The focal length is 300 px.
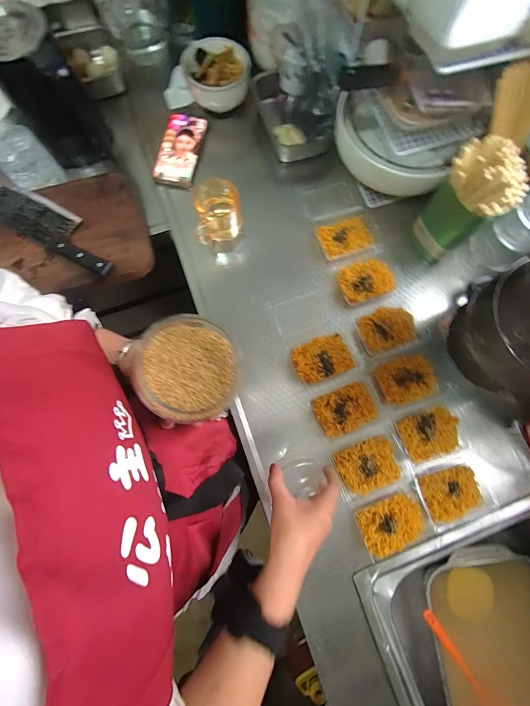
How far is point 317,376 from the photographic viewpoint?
1.658 ft

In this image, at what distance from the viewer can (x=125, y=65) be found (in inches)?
26.55

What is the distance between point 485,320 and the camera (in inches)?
18.16

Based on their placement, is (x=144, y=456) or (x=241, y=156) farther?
(x=241, y=156)

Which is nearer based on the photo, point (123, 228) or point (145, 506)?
point (145, 506)

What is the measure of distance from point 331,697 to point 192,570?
1.268 m

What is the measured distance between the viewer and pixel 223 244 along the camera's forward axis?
61.1 cm

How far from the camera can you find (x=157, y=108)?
0.694 metres

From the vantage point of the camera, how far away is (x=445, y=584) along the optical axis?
24.71 inches

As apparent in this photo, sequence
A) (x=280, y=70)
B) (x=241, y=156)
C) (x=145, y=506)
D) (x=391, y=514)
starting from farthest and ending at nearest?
(x=241, y=156) > (x=280, y=70) > (x=391, y=514) > (x=145, y=506)

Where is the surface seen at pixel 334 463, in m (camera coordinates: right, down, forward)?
(0.114, 0.179, 0.483)

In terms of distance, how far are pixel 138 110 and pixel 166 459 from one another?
0.760 meters

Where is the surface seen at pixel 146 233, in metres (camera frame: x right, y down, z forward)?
(-0.215, -0.217, 0.570)

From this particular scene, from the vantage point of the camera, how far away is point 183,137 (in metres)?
0.634

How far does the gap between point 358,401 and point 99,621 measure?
42.3cm

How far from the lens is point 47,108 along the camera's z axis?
0.534 metres

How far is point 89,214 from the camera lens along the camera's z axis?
0.577 m

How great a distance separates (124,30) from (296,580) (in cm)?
103.0

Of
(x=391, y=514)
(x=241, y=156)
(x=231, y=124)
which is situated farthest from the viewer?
(x=241, y=156)

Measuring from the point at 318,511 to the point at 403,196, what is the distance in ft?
1.863

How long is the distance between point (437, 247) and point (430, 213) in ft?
0.205

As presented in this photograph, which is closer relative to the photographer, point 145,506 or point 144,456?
point 145,506

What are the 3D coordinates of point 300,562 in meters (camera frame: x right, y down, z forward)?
(0.037, 0.211, 0.299)
